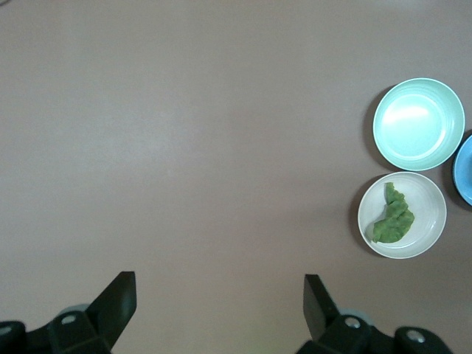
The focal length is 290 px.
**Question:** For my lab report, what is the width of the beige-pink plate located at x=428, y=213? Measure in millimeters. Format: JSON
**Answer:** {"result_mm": 199}

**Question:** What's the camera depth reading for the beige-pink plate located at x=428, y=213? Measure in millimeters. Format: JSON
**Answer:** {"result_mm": 647}

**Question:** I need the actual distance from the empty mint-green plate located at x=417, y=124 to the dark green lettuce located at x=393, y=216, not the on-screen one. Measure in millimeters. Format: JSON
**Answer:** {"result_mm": 213}

